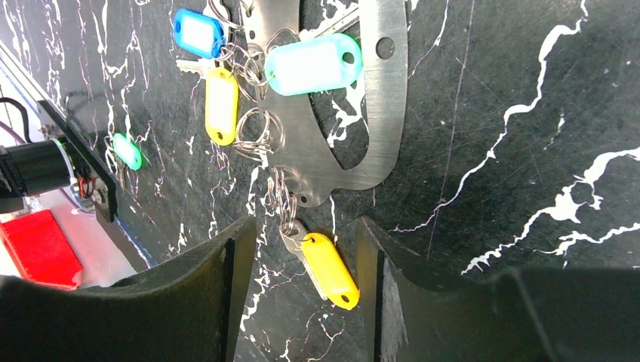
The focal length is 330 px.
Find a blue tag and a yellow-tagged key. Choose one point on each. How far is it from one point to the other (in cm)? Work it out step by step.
Blue tag: at (198, 33), depth ≈ 18.8 cm
Yellow-tagged key: at (340, 290), depth ≈ 18.3 cm
Gap in the image plane ≈ 16.8 cm
Depth gap = 18.8 - 18.3 = 0.5 cm
Straight-line distance = sqrt(gap in the image plane^2 + depth gap^2) = sqrt(16.8^2 + 0.5^2) = 16.8 cm
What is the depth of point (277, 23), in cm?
15.4
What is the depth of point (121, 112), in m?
0.298
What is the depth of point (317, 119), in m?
0.161
